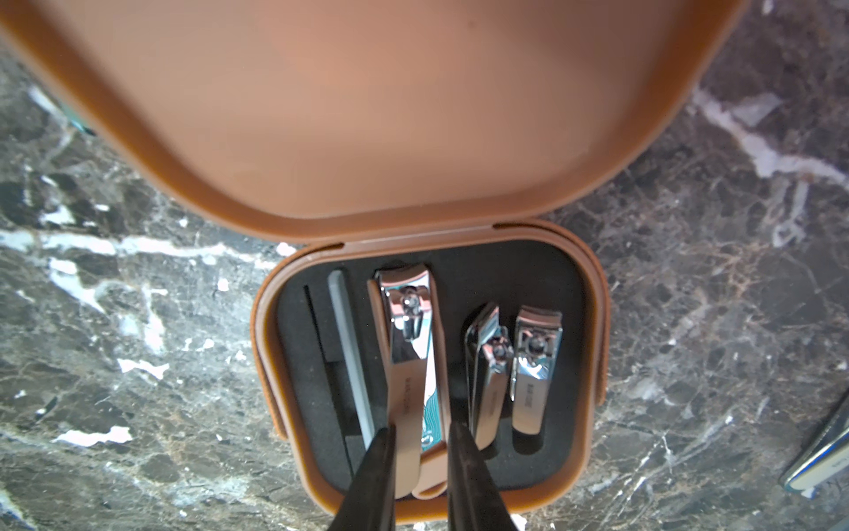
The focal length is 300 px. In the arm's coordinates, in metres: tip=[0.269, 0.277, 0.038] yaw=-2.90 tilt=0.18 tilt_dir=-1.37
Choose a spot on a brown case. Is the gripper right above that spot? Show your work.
Brown case: pixel (595, 359)
Spot straight below the gripper: (422, 434)
Error right in the image ≈ 0.056 m
Error up in the image ≈ 0.023 m
Image right, in the arm's axes = (cos(yaw), sin(yaw)) = (cos(-2.90), sin(-2.90)) = (-0.971, -0.239)
Image up, in the arm's axes = (-sin(yaw), cos(yaw)) = (0.239, -0.971)
Move = error right × image right + error up × image up = 0.056 × (-0.971, -0.239) + 0.023 × (0.239, -0.971) = (-0.049, -0.036) m
Target = tip + move = (0.269, 0.277) + (-0.049, -0.036) = (0.220, 0.241) m
Length of the move = √((-0.049)² + (-0.036)²) = 0.061 m
Lined up (within 0.02 m)? 0.061 ≥ 0.02, so no
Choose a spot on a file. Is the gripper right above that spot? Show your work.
File: pixel (350, 359)
Spot straight below the gripper: (422, 434)
Error right in the image ≈ -0.023 m
Error up in the image ≈ 0.023 m
Image right, in the arm's axes = (cos(yaw), sin(yaw)) = (cos(-2.90), sin(-2.90)) = (-0.971, -0.239)
Image up, in the arm's axes = (-sin(yaw), cos(yaw)) = (0.239, -0.971)
Move = error right × image right + error up × image up = -0.023 × (-0.971, -0.239) + 0.023 × (0.239, -0.971) = (0.028, -0.017) m
Target = tip + move = (0.269, 0.277) + (0.028, -0.017) = (0.297, 0.260) m
Length of the move = √(0.028² + (-0.017)²) = 0.033 m
Lined up (within 0.02 m)? 0.033 ≥ 0.02, so no
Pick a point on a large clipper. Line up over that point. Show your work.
Large clipper: pixel (412, 359)
Spot straight below the gripper: (422, 434)
Error right in the image ≈ -0.003 m
Error up in the image ≈ 0.025 m
Image right, in the arm's axes = (cos(yaw), sin(yaw)) = (cos(-2.90), sin(-2.90)) = (-0.971, -0.239)
Image up, in the arm's axes = (-sin(yaw), cos(yaw)) = (0.239, -0.971)
Move = error right × image right + error up × image up = -0.003 × (-0.971, -0.239) + 0.025 × (0.239, -0.971) = (0.009, -0.024) m
Target = tip + move = (0.269, 0.277) + (0.009, -0.024) = (0.278, 0.253) m
Length of the move = √(0.009² + (-0.024)²) = 0.026 m
Lined up before the move (within 0.02 m)? 0.026 ≥ 0.02, so no
